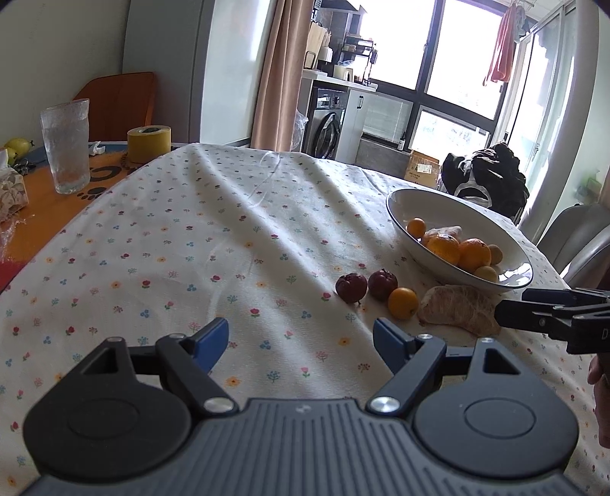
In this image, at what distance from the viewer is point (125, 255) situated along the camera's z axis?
0.704 feet

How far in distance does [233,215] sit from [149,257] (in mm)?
101

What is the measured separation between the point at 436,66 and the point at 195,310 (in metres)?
2.916

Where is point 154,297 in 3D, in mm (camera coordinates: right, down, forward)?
(-109, 32, 188)

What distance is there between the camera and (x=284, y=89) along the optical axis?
43.49 inches

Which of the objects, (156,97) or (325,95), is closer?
(156,97)

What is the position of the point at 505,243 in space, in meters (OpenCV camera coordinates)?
(0.282, -0.015, 0.318)

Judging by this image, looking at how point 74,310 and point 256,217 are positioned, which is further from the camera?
point 256,217

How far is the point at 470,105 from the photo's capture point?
206.1 cm

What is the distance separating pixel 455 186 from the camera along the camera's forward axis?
1119 mm

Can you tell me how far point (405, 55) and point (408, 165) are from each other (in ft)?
3.880

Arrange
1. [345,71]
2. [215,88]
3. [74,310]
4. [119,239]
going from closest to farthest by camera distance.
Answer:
[74,310]
[119,239]
[215,88]
[345,71]

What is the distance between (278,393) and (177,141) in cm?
100.6

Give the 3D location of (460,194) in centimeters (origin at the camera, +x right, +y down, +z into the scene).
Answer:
(71.4, -27.0, 111.3)

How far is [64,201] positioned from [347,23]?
2.992m

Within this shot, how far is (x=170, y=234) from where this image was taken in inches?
9.96

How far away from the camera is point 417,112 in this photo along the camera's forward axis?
2359mm

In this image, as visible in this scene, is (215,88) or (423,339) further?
(215,88)

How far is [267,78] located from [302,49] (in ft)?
0.784

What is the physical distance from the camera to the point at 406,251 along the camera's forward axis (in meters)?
0.301

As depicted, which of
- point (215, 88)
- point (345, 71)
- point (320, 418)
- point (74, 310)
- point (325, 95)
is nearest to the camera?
point (320, 418)

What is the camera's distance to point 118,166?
1.252ft

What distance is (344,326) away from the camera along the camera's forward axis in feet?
0.645
